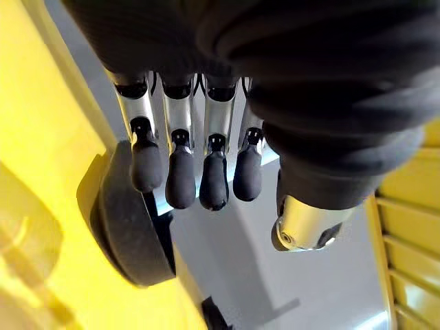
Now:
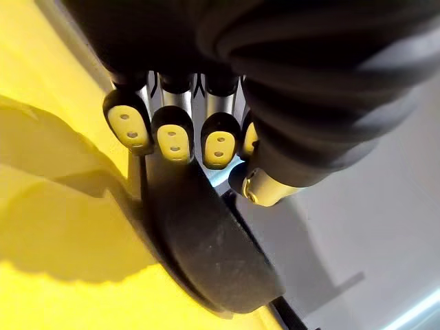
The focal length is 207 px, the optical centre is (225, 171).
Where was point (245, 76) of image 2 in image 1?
on the gripper
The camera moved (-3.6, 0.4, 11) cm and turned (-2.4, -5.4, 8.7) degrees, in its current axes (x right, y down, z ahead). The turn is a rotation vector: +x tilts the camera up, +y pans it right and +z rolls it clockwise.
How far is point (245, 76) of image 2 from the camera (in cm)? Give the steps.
In image 1: it moves with the camera, so can't triangulate
Depth ≈ 6.0 cm
